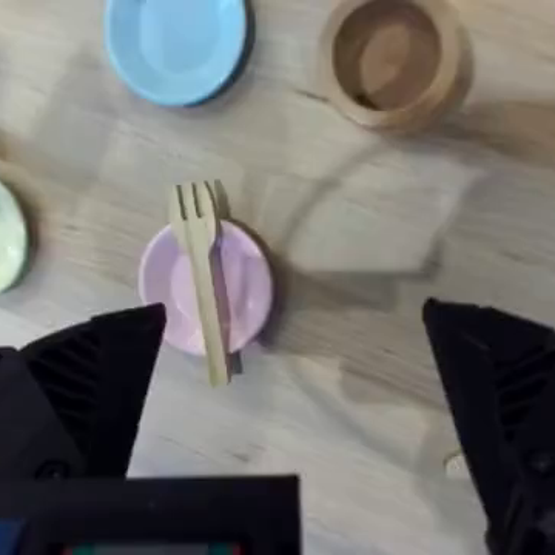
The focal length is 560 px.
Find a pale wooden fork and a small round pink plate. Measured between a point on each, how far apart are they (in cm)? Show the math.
Pale wooden fork: pixel (195, 222), depth: about 30.1 cm
Small round pink plate: pixel (164, 272), depth: about 32.4 cm
Difference in the image plane: about 3.4 cm
Depth difference = 32.4 - 30.1 = 2.3 cm
Straight-line distance = sqrt(difference in the image plane^2 + depth difference^2) = sqrt(3.4^2 + 2.3^2) = 4.1 cm
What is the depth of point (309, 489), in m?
0.332
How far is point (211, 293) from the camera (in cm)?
30.8
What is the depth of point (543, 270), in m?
0.280
